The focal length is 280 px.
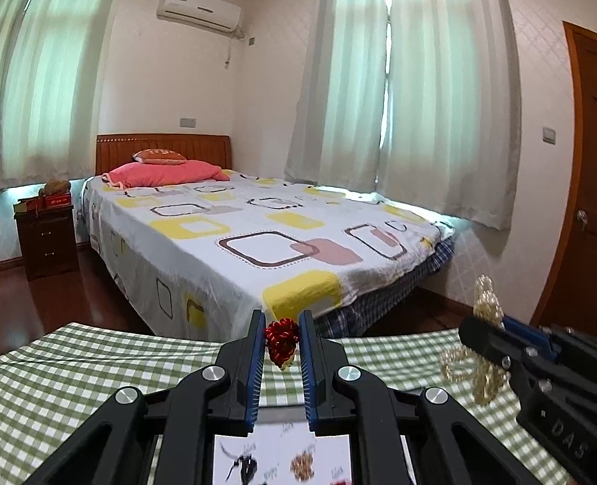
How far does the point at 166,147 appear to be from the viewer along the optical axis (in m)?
2.243

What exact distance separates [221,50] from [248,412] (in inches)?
124.57

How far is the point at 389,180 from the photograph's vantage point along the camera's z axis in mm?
1731

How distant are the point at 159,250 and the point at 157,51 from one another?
2.255 metres

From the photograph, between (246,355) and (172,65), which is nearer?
(246,355)

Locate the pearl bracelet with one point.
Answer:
(484,307)

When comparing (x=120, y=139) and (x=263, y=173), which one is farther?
(x=263, y=173)

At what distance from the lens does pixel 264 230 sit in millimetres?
913

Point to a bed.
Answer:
(259,238)

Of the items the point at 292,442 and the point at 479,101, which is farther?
the point at 479,101

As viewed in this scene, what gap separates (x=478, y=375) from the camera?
0.123 meters

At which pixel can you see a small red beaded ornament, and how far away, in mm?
(282, 343), 124 mm

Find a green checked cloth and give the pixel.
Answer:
(53, 389)

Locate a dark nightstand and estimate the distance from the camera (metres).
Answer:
(46, 238), 1.346 metres

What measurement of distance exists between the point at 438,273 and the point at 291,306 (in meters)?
1.455

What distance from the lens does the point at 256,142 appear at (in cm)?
256.7

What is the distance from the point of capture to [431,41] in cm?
130.5

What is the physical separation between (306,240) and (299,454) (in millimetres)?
649

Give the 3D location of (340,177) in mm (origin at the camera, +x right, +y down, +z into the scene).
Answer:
(290, -453, 1917)

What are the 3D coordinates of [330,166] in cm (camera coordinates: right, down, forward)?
(22.8, -53.3, 195.0)

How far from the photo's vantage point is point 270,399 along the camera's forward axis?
1.162 ft

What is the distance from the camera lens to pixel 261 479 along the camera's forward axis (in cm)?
23.1
